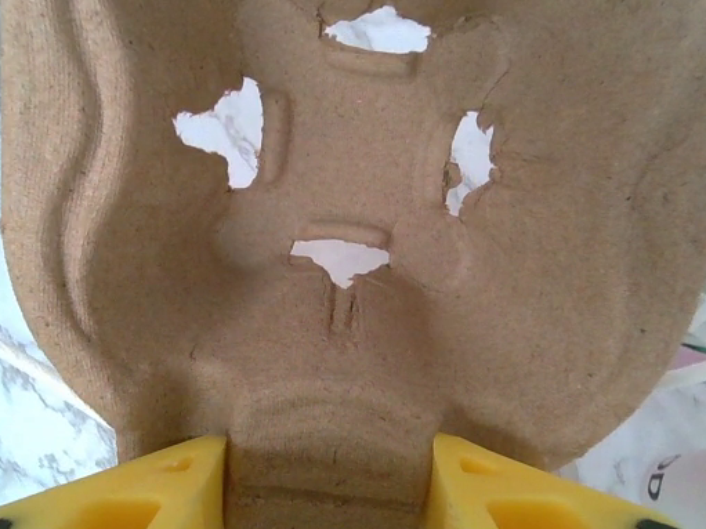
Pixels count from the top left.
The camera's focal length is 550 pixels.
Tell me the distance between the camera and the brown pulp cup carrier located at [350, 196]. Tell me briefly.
4.5 in, roughly.

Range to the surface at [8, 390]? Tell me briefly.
Around 15.6 in.

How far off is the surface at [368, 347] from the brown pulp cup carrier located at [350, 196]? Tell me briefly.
Just about 1.3 in.

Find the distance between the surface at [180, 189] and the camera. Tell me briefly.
3.8 in, roughly.

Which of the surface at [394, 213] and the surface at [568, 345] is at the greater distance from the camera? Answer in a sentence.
I think the surface at [394, 213].

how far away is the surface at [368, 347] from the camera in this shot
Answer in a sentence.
The surface at [368, 347] sits about 3.8 in away.

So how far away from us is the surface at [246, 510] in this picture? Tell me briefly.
Somewhere near 3.4 in.

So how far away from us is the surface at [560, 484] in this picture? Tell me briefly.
Maybe 3.0 in.

